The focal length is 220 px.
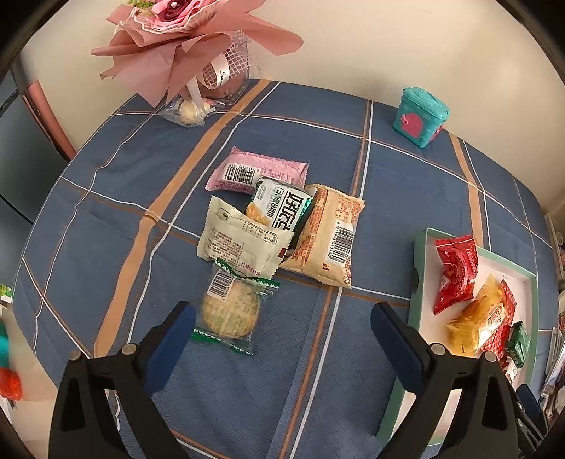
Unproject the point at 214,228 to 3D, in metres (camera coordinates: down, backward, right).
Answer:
(-0.001, -0.196, -0.063)

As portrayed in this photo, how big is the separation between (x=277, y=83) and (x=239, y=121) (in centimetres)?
17.1

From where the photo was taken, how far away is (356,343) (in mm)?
174

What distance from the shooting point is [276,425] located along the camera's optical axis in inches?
5.36

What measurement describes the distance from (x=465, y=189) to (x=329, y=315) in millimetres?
310

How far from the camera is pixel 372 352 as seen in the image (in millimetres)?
169

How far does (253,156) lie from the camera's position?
227mm

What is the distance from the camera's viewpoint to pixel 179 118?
0.296m

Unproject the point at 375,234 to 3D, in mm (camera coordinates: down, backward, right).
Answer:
(4, -227, 104)

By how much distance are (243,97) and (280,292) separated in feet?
1.208

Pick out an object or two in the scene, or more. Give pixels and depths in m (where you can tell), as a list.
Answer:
- small wrapped sweet (186,109): 0.289 m
- pink wrapped bouquet (183,46)
- round cookie (230,310): 0.167 m
- teal toy box (421,116): 0.262 m
- tan pack (328,237): 0.184 m
- cream pack (243,243): 0.187 m

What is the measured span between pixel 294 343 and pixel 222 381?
77 millimetres

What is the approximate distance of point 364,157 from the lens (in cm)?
27.9

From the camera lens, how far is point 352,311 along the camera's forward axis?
0.621 ft

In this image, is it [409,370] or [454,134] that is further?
[454,134]

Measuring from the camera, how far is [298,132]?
302mm

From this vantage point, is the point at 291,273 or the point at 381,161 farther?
the point at 381,161
